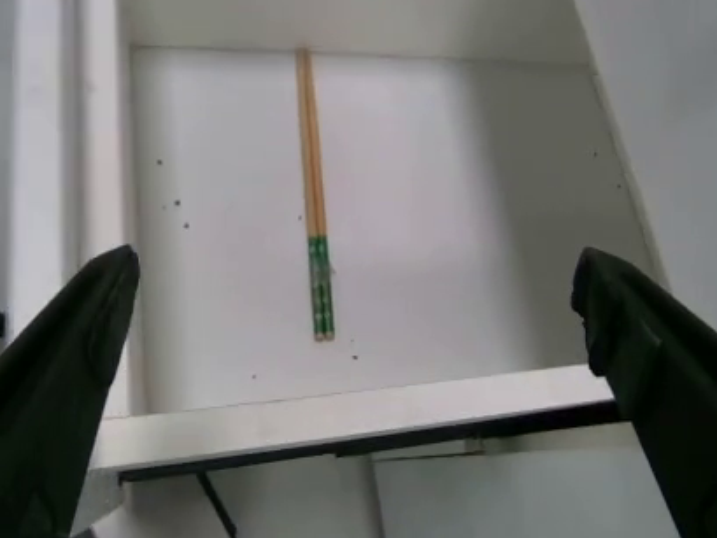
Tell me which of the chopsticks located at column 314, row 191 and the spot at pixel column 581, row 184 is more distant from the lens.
the spot at pixel column 581, row 184
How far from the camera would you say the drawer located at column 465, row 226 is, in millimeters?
455 mm
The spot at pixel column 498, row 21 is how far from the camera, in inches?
18.5 in
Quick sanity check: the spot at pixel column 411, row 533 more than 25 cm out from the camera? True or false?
true
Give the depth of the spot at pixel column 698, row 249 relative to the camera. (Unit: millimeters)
256 mm
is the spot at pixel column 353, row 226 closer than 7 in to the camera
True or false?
false
